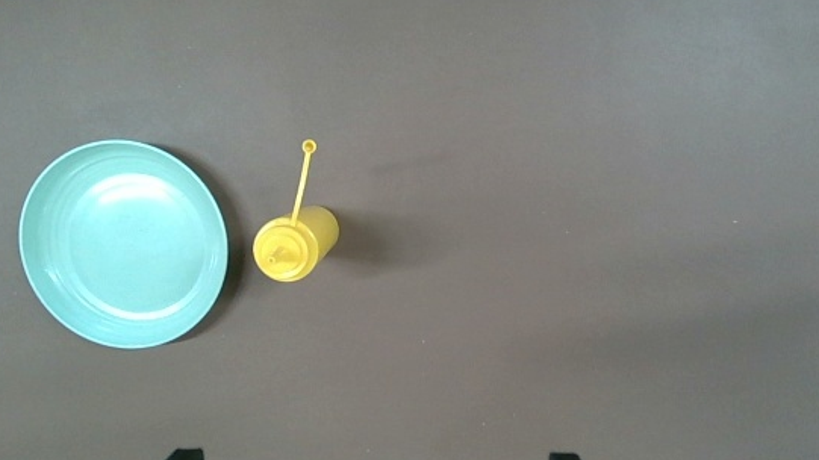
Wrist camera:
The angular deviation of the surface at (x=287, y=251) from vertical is 86 deg.
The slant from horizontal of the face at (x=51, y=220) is 25 deg.
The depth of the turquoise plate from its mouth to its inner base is 1.8 centimetres.
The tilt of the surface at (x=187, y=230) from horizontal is 4 deg.
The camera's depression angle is 83 deg.
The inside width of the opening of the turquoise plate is 18.5 centimetres.
